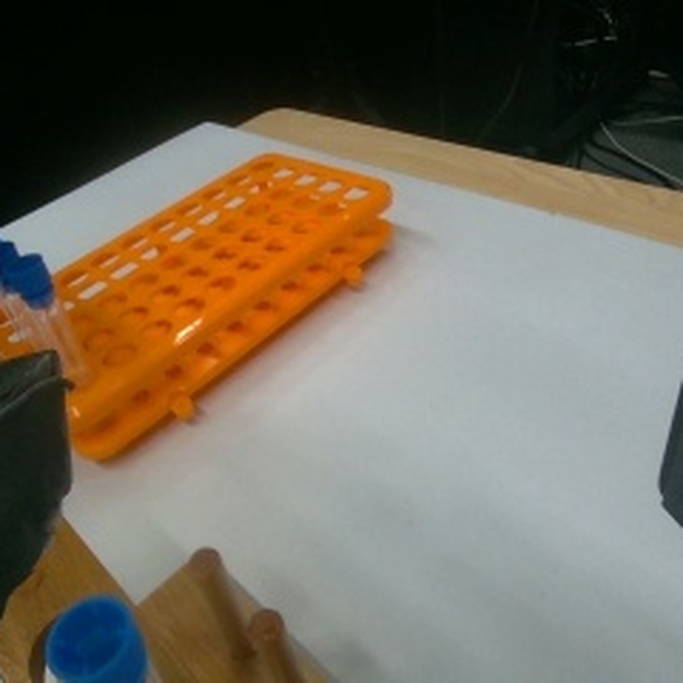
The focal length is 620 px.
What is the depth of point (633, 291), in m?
0.343
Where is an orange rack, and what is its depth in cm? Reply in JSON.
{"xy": [183, 294], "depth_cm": 33.8}
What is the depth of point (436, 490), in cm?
27.1
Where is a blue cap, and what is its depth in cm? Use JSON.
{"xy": [95, 641], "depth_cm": 11.7}
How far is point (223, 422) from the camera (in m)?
0.326
